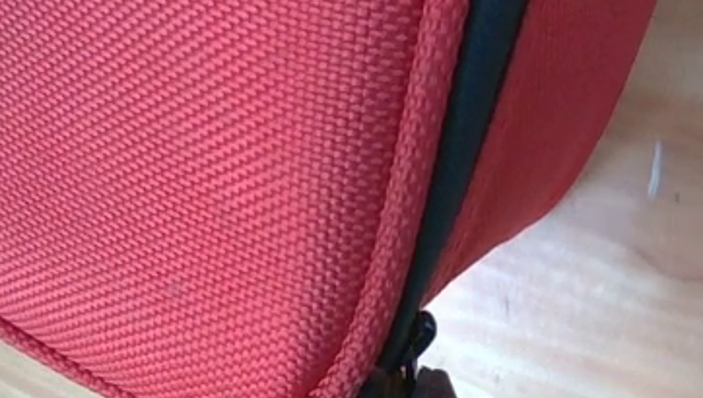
3D distance between the spot at pixel column 45, row 284 and the spot at pixel column 158, row 125 (inches): 1.4
camera range to the spot at pixel column 45, row 284 (inches): 5.1
the spot at pixel column 507, row 123 observed depth (inches): 4.1
the spot at pixel column 298, row 280 camera distance (inches): 4.2
depth of the spot at pixel column 125, row 65 (inches): 4.4
true distance the spot at pixel column 665, row 49 to the spot at pixel column 593, row 373 (inches): 3.1
the spot at pixel column 665, row 49 depth value (inches): 6.8
